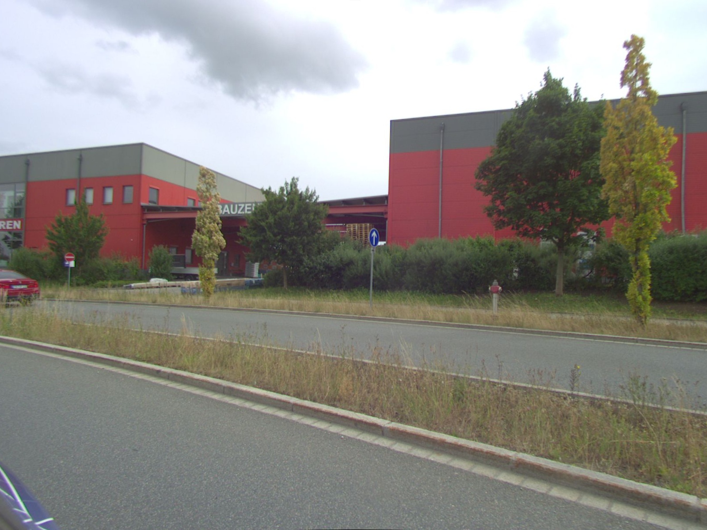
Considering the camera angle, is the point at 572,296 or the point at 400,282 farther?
the point at 400,282

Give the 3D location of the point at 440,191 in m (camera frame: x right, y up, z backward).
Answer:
(5.87, 4.84, -29.55)

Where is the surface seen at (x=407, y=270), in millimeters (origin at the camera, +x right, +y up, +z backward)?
(2698, -266, -21841)

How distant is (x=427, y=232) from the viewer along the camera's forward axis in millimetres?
29665

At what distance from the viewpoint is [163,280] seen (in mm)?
35005

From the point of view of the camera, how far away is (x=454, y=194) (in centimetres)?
2918

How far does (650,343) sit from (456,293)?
12.5 m

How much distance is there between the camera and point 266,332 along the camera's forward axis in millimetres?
10672

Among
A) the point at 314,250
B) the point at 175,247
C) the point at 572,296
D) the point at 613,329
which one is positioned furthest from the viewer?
the point at 175,247

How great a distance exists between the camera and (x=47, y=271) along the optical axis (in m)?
34.7

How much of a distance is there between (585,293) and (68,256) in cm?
3226

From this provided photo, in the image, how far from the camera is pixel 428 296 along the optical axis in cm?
2058

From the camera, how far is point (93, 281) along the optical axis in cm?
3370

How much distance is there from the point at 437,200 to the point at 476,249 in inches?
366

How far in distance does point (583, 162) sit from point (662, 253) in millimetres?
4186

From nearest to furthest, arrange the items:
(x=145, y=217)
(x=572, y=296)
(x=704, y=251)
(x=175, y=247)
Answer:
(x=704, y=251) → (x=572, y=296) → (x=145, y=217) → (x=175, y=247)

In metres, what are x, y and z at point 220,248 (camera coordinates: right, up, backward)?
(-5.63, 0.67, -18.81)

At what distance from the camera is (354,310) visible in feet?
44.3

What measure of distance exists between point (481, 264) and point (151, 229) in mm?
31028

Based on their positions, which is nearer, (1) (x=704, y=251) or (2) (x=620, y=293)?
(1) (x=704, y=251)

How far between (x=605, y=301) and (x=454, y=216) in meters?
13.5

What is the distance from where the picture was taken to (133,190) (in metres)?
38.1

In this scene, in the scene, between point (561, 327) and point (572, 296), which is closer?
point (561, 327)
